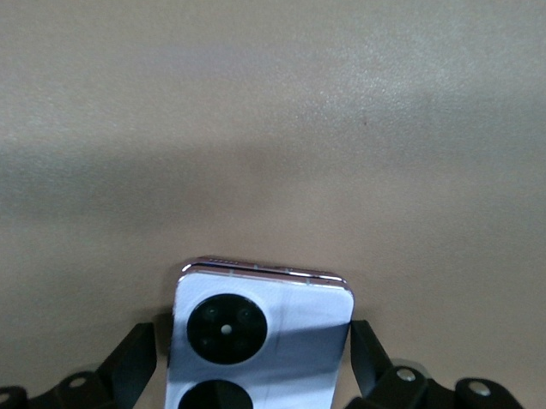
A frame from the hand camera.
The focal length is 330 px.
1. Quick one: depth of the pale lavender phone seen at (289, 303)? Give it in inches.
5 inches.
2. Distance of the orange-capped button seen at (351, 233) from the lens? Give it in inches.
Not in this picture.
